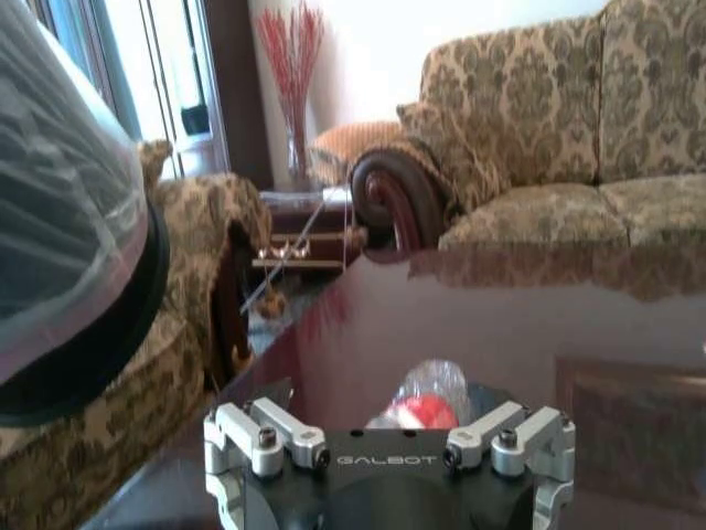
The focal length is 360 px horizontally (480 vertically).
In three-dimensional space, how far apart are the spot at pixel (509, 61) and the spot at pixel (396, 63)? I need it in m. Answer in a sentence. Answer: It comes to 0.67 meters.
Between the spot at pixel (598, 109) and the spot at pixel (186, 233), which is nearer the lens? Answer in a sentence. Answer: The spot at pixel (186, 233) is closer to the camera.
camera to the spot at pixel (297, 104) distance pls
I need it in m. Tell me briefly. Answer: 2.10 meters.
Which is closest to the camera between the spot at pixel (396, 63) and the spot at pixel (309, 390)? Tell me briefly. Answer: Looks like the spot at pixel (309, 390).
